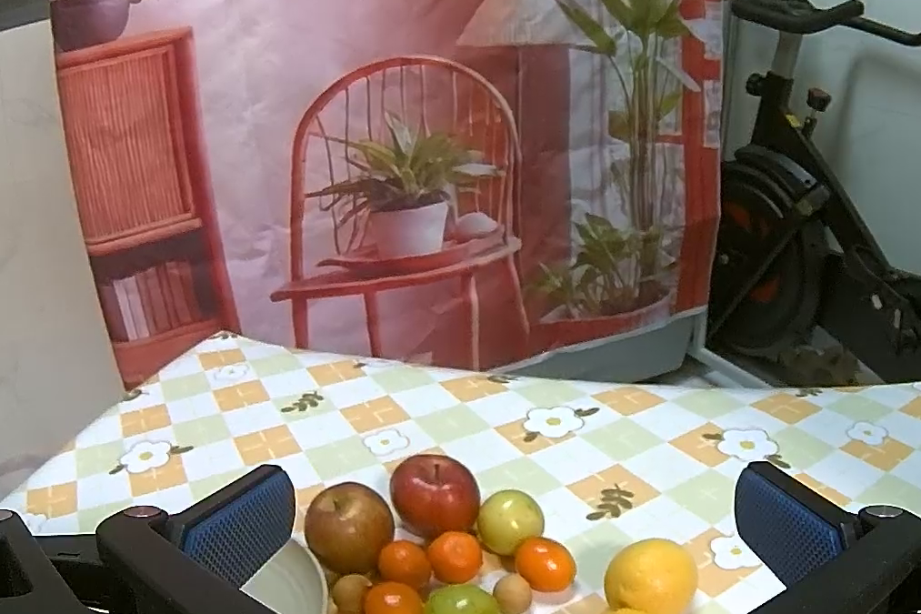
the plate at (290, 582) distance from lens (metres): 0.45
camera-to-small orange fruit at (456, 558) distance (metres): 0.46
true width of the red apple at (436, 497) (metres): 0.06
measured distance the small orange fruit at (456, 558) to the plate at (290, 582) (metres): 0.13
